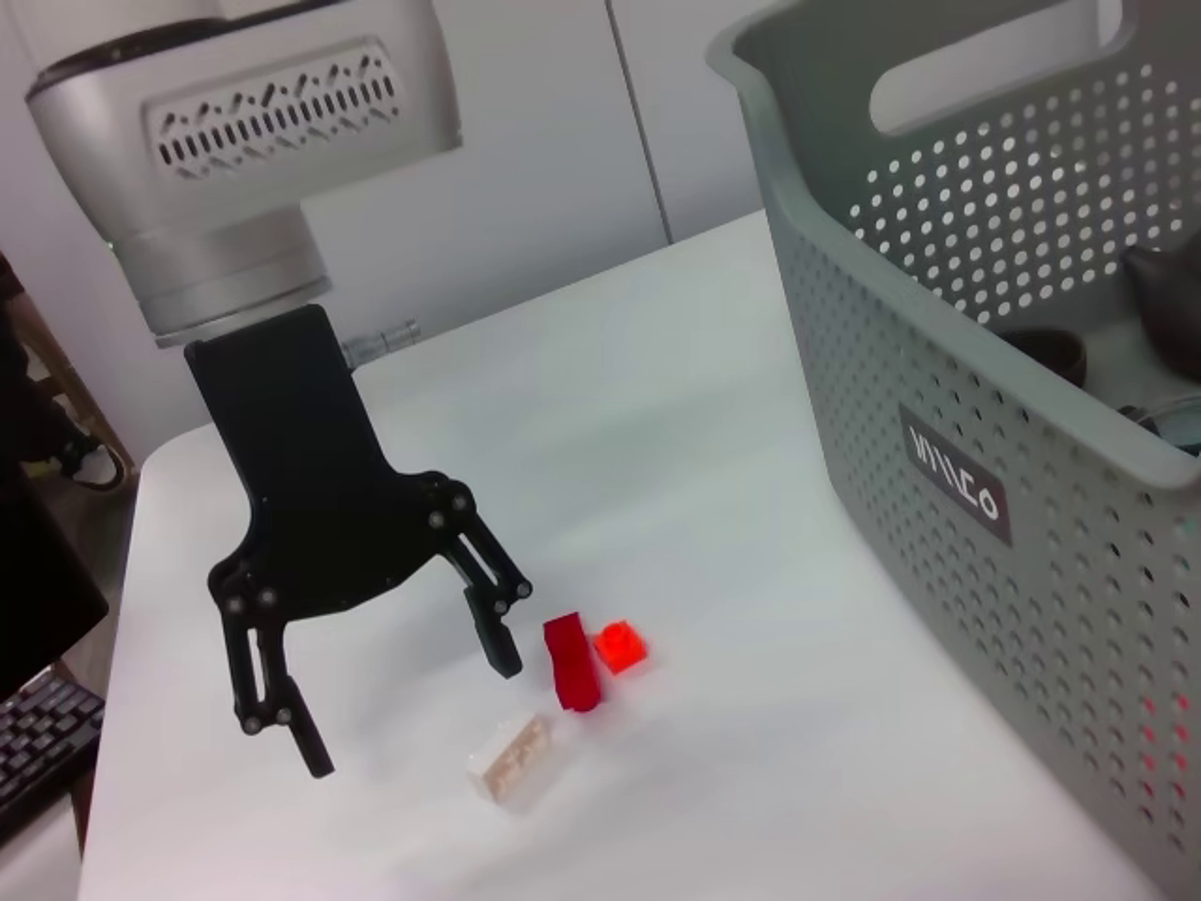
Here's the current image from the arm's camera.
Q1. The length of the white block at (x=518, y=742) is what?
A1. 0.035 m.

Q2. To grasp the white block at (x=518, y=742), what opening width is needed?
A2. 0.016 m.

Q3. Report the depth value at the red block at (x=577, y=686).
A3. 0.423 m.

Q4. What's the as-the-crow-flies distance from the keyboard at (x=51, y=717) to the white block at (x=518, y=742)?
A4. 0.583 m.

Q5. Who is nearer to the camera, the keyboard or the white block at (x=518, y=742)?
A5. The white block.

